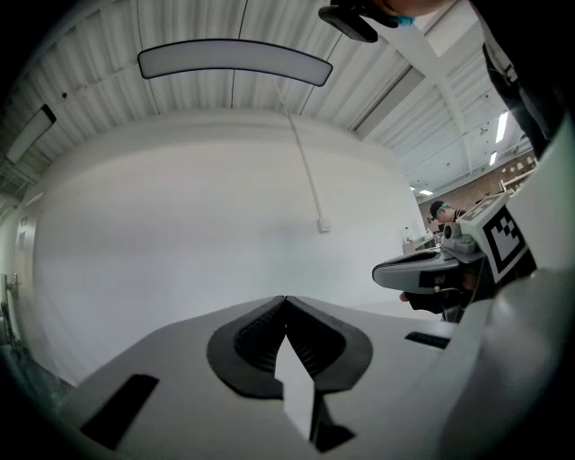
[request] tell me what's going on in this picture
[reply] it's a fisheye view from a gripper, with its dark ribbed fingers at the bottom in front of a big plain wall. a corrugated ceiling with lights runs overhead. on the right there's another grey device with a black and white square marker, and a person in a cap further back.
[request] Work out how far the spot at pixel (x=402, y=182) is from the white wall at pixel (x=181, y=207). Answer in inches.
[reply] approximately 96.5 inches
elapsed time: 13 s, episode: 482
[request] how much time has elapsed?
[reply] 13 s have elapsed.
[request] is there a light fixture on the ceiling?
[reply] yes, there's a long light panel up on the ceiling.
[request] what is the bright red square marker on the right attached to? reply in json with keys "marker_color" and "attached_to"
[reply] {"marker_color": "black and white, not red", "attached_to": "a pale grey and white device"}
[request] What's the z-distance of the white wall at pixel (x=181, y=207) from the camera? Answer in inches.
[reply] approximately 26.5 inches
